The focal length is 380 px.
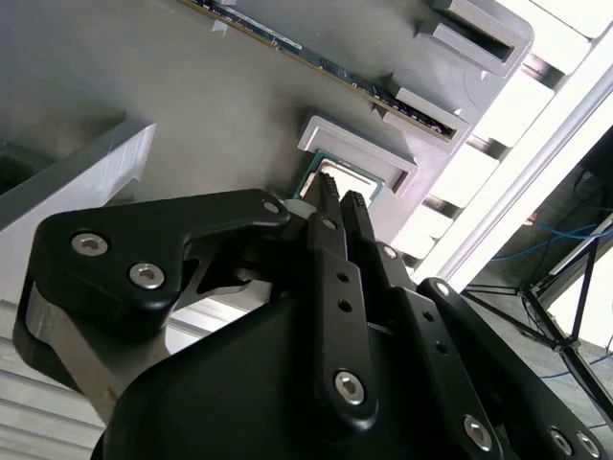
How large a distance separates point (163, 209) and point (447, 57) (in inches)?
5.62

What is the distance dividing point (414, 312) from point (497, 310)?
1138 mm

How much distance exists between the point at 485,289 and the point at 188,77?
4.300 feet

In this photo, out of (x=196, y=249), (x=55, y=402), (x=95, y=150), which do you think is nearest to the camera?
(x=196, y=249)

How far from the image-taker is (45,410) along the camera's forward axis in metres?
0.326

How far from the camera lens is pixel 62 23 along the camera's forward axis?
0.166 metres

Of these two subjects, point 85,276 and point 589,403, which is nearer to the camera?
point 85,276

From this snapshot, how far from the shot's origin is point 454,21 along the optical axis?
0.148m

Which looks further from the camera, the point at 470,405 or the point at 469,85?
the point at 469,85

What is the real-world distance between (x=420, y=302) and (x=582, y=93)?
0.514 ft

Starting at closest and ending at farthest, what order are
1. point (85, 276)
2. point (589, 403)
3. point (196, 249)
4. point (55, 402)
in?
1. point (85, 276)
2. point (196, 249)
3. point (55, 402)
4. point (589, 403)

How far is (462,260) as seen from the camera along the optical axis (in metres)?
0.233

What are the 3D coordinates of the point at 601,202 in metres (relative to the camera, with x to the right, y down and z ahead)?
(0.871, -0.074, 1.101)

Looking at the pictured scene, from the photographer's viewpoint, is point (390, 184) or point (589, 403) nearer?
point (390, 184)

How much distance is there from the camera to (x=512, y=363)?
3.74 inches

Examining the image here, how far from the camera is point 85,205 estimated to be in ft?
0.488

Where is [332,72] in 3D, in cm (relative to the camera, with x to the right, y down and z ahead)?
(1.1, -6.3, 15.3)

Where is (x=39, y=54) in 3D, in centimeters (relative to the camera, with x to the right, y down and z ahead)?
(-12.3, -8.0, 17.3)

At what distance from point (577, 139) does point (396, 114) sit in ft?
0.354

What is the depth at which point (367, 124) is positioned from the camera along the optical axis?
0.184 metres

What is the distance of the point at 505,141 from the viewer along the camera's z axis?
7.63 inches

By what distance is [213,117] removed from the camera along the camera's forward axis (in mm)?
185

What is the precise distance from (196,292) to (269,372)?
0.135 feet
